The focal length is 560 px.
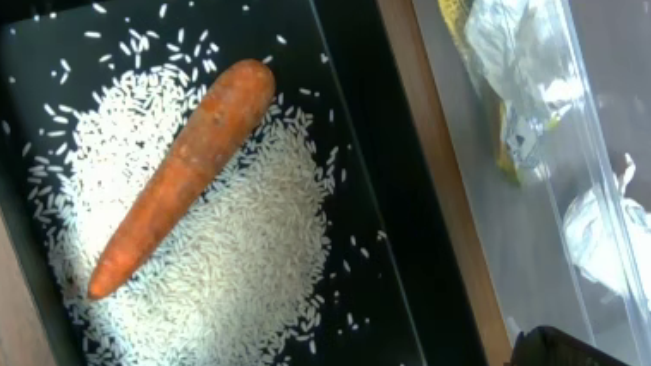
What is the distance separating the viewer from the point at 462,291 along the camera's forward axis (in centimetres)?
29.2

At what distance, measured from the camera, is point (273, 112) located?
284mm

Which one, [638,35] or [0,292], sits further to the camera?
[638,35]

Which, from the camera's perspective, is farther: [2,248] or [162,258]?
[162,258]

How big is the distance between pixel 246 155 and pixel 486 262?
16.4 cm

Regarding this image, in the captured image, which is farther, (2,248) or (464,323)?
(464,323)

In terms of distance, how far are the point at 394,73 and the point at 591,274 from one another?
132 millimetres

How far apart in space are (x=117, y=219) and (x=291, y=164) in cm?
9.1

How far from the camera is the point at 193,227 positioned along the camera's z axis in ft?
0.863

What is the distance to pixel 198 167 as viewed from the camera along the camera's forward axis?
0.793 feet

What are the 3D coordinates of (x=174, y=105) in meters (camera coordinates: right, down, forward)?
(-0.073, -0.037, 0.259)

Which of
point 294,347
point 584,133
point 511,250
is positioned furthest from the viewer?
point 511,250

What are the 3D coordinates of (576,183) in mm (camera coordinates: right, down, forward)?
(114, 0, 275)

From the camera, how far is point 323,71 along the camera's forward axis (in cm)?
29.8

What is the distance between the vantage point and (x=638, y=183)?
1.246 ft

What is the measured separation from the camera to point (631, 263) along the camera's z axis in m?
0.257

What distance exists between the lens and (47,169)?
233 mm

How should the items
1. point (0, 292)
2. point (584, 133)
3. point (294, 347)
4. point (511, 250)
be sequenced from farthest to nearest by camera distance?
1. point (511, 250)
2. point (294, 347)
3. point (584, 133)
4. point (0, 292)

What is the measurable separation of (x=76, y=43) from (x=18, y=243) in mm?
94

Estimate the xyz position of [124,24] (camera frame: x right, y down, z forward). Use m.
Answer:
(-0.094, -0.074, 0.249)

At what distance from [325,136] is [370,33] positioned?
57 millimetres

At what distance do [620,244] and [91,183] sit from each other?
0.759 ft

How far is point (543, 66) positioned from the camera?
0.896 feet
